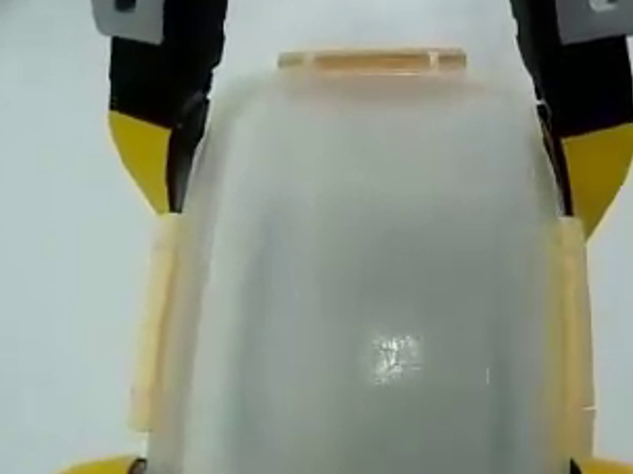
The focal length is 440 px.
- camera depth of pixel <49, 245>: 233 millimetres
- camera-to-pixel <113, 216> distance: 228 millimetres
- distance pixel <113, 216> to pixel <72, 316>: 59 millimetres
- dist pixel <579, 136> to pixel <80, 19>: 411 millimetres
